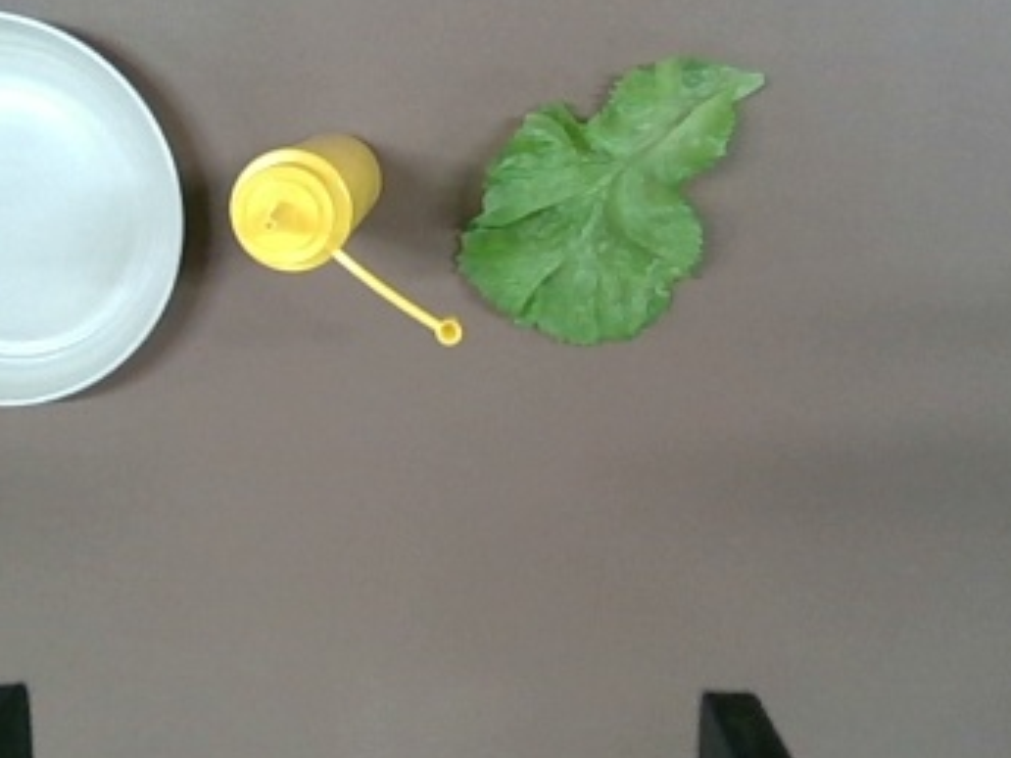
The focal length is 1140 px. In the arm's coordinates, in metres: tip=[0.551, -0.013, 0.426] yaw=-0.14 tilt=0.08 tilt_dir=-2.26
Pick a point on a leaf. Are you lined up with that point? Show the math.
Leaf: at (583, 239)
Spot straight below the gripper: (458, 266)
Offset right in the image ≈ 0.064 m
Offset up in the image ≈ 0.014 m
Image right, in the arm's axes = (cos(yaw), sin(yaw)) = (cos(-0.14), sin(-0.14)) = (0.990, -0.140)
Image up, in the arm's axes = (-sin(yaw), cos(yaw)) = (0.140, 0.990)
Move = offset right * image right + offset up * image up = 0.064 * (0.990, -0.140) + 0.014 * (0.140, 0.990) = (0.065, 0.005) m
Goal = tip + move = (0.551, -0.013) + (0.065, 0.005) = (0.616, -0.008) m
Length of the move = sqrt(0.065^2 + 0.005^2) = 0.065 m
Lined up (within 0.02 m)? 0.065 >= 0.02, so no
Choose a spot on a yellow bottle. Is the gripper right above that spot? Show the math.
Yellow bottle: at (304, 198)
Spot straight below the gripper: (458, 266)
Offset right in the image ≈ -0.054 m
Offset up in the image ≈ 0.049 m
Image right, in the arm's axes = (cos(yaw), sin(yaw)) = (cos(-0.14), sin(-0.14)) = (0.990, -0.140)
Image up, in the arm's axes = (-sin(yaw), cos(yaw)) = (0.140, 0.990)
Move = offset right * image right + offset up * image up = -0.054 * (0.990, -0.140) + 0.049 * (0.140, 0.990) = (-0.047, 0.056) m
Goal = tip + move = (0.551, -0.013) + (-0.047, 0.056) = (0.504, 0.043) m
Length of the move = sqrt((-0.047)^2 + 0.056^2) = 0.073 m
Lined up (within 0.02 m)? 0.073 >= 0.02, so no
